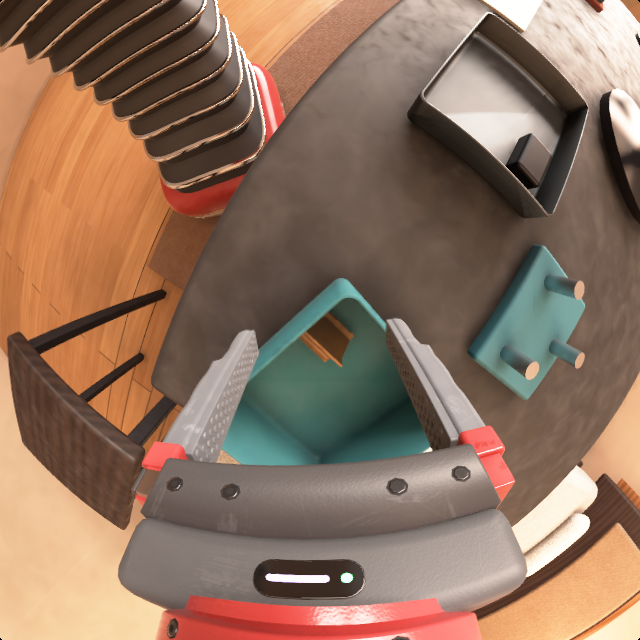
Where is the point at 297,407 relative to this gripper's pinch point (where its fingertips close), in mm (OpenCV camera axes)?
(-26, 91, 135)

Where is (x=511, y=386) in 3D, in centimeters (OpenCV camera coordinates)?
(23.6, 8.2, 27.1)

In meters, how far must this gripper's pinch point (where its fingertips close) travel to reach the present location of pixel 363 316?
0.114

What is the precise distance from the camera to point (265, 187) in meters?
0.242

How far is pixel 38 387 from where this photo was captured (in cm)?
33.7

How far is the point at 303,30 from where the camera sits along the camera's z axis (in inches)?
27.99

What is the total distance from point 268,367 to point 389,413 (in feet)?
0.488

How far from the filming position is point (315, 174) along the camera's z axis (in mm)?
238

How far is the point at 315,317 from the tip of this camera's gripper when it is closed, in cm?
2.1

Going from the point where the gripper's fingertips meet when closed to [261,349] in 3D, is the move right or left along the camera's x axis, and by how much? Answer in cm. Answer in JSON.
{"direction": "left", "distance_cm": 5.9}

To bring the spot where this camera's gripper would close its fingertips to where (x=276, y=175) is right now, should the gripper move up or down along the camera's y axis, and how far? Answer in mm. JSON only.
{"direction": "up", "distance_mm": 152}

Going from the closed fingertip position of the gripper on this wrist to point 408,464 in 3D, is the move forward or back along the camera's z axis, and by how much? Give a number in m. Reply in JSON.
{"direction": "back", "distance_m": 0.114}

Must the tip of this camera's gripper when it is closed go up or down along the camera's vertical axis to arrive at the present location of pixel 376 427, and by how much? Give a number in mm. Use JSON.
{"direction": "down", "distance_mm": 114}

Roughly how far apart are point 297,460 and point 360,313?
185mm

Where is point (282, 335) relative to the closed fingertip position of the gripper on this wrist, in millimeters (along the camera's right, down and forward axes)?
(-33, 3, 65)

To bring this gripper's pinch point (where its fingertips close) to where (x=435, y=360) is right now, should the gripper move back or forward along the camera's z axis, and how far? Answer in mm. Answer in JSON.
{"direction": "back", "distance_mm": 55}

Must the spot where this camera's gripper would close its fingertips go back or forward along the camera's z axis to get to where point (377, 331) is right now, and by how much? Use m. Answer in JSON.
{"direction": "forward", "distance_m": 0.109}

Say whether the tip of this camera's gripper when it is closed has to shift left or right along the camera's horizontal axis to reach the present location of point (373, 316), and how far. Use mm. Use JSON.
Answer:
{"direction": "right", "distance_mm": 36}

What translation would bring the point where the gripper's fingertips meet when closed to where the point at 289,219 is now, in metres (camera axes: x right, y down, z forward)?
(-0.030, -0.108, 0.083)

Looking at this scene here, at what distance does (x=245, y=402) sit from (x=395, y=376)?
173 millimetres
